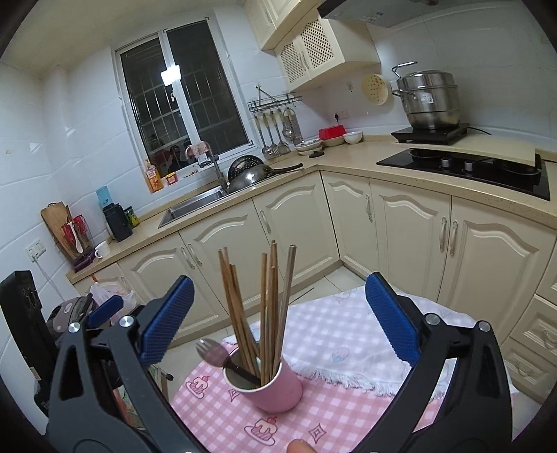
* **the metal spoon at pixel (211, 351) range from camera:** 22cm
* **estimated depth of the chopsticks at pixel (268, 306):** 22cm
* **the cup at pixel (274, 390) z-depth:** 19cm
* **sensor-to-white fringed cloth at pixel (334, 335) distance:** 33cm
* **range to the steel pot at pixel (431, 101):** 59cm
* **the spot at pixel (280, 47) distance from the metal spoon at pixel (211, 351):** 189cm
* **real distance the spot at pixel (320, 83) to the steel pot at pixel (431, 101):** 108cm
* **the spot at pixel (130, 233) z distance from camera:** 116cm
